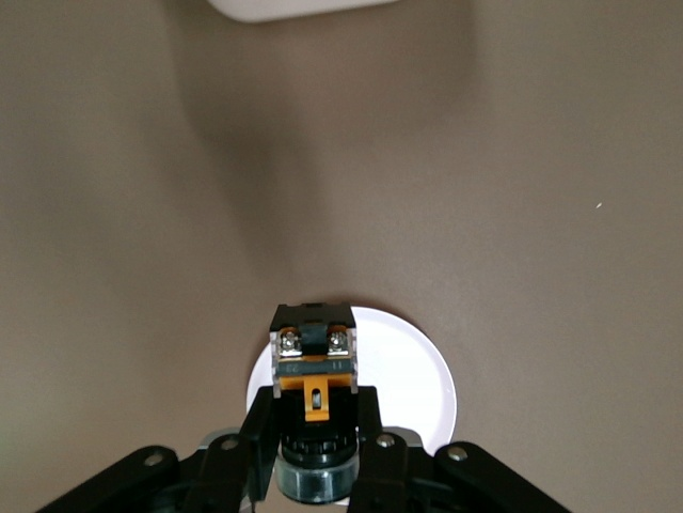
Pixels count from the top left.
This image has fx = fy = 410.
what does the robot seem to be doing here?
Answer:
holding a small black and orange part over a white disc
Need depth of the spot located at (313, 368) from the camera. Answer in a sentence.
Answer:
It's 12.9 cm away.
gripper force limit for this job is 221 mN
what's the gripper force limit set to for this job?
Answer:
the gripper force limit is 221 mN.
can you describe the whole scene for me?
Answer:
a black gripper reaches in from the bottom, with a small black and orange part with metal screws between its fingers. behind it is a round white disc on a plain brownish surface, and the edge of another white object shows at the top. soft shadows fall across the surface.
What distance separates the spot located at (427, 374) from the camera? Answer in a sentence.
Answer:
Its depth is about 36.7 cm.
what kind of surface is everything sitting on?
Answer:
a plain brownish-grey surface
